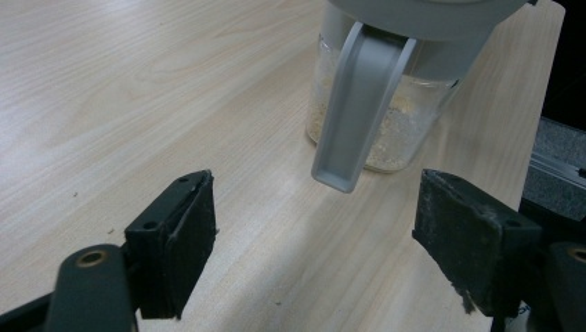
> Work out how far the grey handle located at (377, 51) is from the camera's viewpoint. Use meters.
0.106m.
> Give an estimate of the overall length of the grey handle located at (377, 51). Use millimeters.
68mm.
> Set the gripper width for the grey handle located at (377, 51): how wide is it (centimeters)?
2.2cm.
